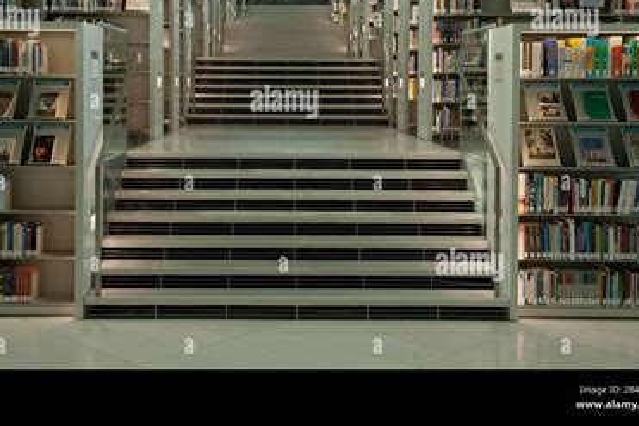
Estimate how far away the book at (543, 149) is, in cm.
615.2
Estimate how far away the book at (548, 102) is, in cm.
622.7
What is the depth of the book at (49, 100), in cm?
614.8
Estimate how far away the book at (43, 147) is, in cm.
607.8
